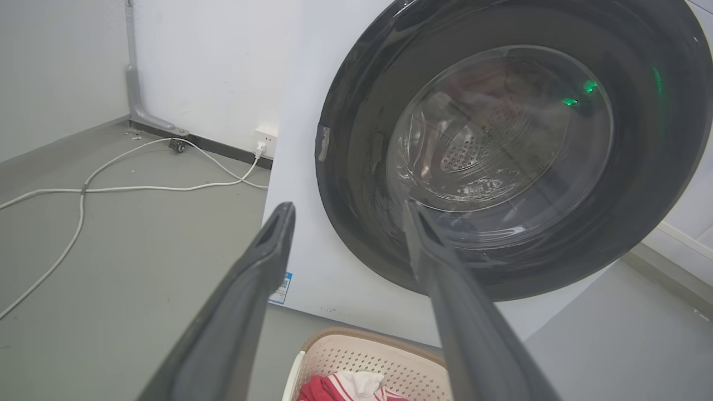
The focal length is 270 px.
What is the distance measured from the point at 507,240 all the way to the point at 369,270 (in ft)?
0.802

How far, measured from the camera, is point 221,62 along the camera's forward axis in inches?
35.84

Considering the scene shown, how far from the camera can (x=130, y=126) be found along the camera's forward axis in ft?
3.448

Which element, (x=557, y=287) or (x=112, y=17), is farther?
(x=112, y=17)

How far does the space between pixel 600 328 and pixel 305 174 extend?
113.9 centimetres

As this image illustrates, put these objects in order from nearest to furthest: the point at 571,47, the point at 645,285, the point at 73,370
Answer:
the point at 571,47 → the point at 73,370 → the point at 645,285

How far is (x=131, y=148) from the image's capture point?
982 millimetres

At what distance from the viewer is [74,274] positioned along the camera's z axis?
0.564 meters

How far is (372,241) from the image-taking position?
444 mm

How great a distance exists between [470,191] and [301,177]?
0.282 metres

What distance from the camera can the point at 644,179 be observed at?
34.6cm

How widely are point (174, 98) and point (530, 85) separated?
1124 mm

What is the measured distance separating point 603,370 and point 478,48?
3.261 ft

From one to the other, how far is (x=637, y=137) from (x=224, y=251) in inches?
33.37

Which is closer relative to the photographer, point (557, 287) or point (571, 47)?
point (571, 47)

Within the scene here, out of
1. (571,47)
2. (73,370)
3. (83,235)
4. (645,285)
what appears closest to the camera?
(571,47)

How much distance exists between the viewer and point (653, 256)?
1202 mm

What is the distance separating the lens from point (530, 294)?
17.74 inches

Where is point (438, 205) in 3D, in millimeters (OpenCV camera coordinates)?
(146, 25, 474)

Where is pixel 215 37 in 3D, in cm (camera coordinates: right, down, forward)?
(-44.6, -49.5, 86.3)

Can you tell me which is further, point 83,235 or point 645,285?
point 645,285

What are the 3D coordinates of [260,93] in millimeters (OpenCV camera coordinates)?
(-328, -343, 959)

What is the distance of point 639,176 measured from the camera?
34.6 cm
